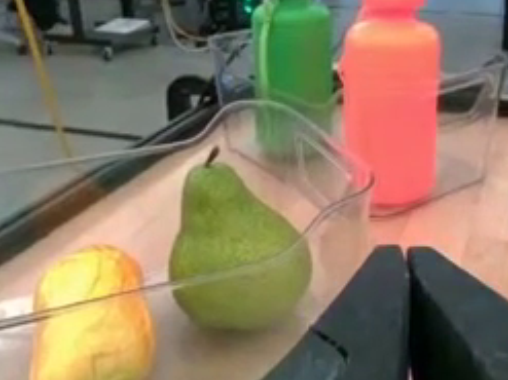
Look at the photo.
Operator: If the pear at pixel (239, 241) and the yellow fruit at pixel (93, 358) traded places in a tray, with the pear at pixel (239, 241) moving to where the yellow fruit at pixel (93, 358) is, which way in the image would the pear at pixel (239, 241) move, right or left?
Robot: left
Operator: To place a cup beside the yellow fruit at pixel (93, 358) on the side away from the pear at pixel (239, 241), should it go right or left of the yellow fruit at pixel (93, 358) in the image?
Robot: left
